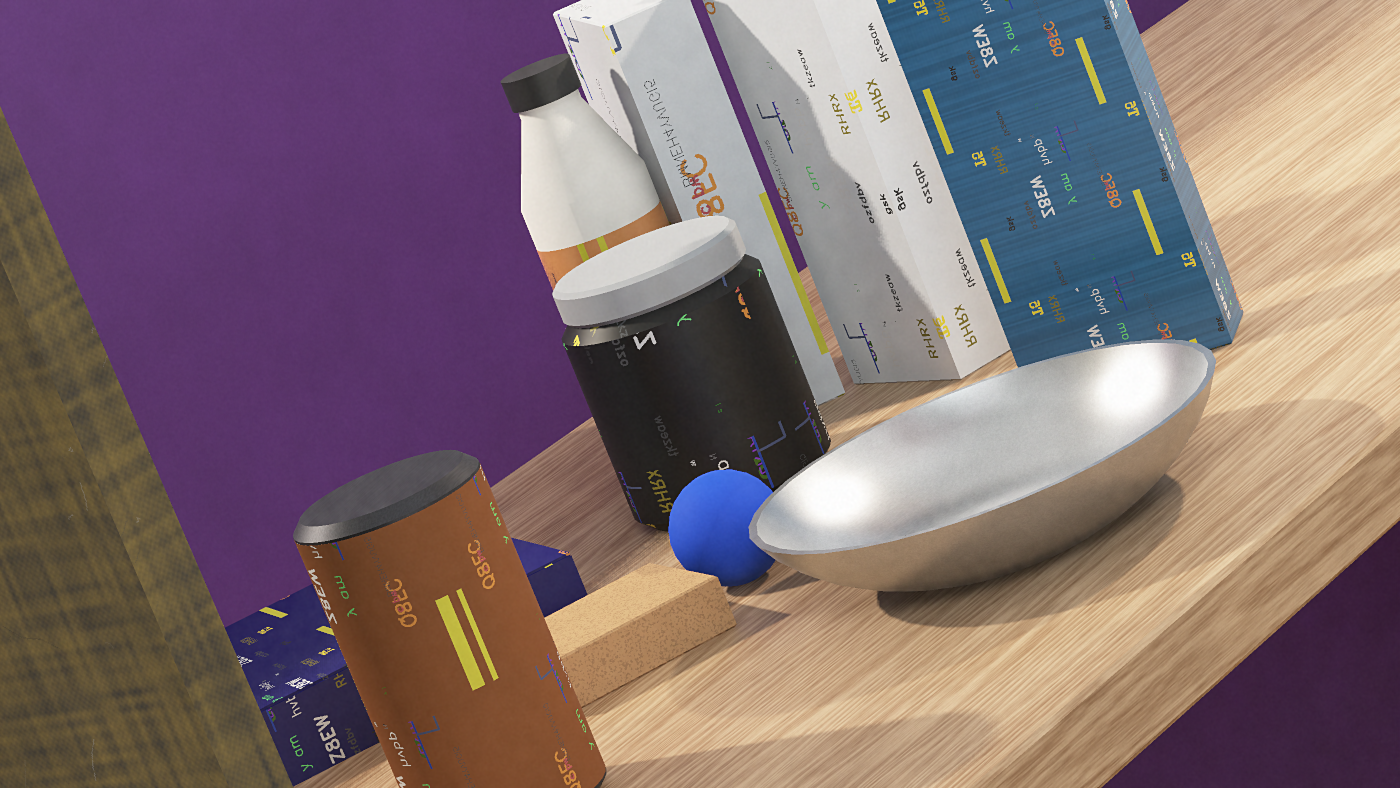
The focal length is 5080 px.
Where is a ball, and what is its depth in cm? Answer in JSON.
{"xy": [719, 527], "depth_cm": 183.7}
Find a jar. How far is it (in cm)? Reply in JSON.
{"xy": [687, 364], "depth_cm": 193.6}
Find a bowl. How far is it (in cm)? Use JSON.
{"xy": [989, 468], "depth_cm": 184.0}
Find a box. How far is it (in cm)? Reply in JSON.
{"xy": [637, 627], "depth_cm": 179.5}
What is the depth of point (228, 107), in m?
2.422
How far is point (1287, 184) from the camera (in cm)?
212.4
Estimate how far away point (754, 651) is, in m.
1.774
